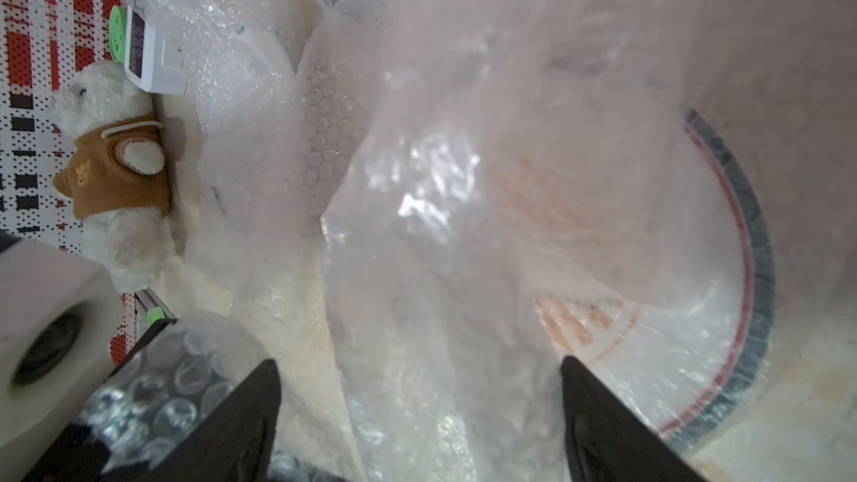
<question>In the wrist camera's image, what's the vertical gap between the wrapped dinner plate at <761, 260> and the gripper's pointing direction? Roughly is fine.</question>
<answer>up 11 mm</answer>
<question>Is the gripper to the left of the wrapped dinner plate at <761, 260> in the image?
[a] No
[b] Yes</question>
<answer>b</answer>
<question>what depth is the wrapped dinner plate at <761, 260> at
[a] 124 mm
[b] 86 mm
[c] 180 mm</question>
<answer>a</answer>
